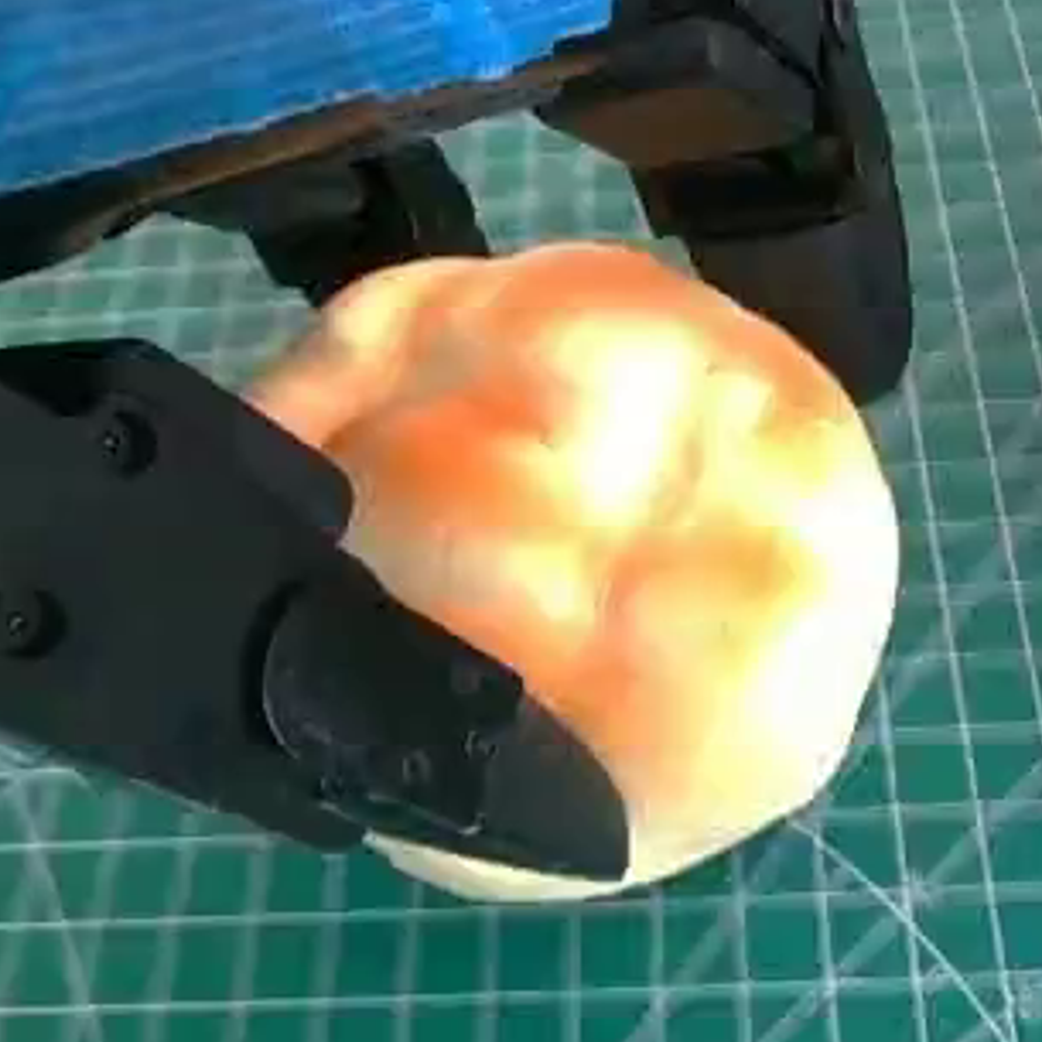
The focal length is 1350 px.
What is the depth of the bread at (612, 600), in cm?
13.5
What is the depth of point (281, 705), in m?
0.086
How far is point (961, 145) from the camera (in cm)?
23.1
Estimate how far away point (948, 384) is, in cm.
20.1
